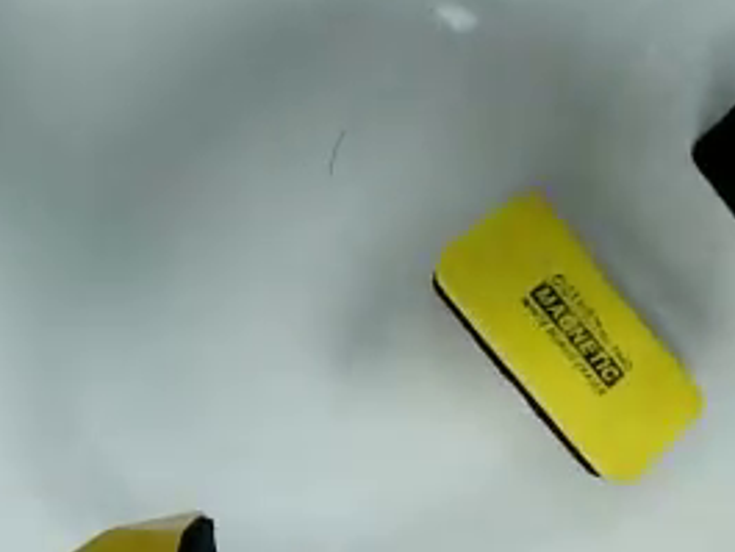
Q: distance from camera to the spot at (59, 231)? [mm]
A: 255 millimetres
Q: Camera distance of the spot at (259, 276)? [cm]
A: 24.1 centimetres
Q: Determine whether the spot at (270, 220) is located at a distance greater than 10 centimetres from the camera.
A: yes
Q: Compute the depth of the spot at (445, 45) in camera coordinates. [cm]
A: 26.3 centimetres
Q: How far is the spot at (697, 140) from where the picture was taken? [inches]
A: 9.5 inches
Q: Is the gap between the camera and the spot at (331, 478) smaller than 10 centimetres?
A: no
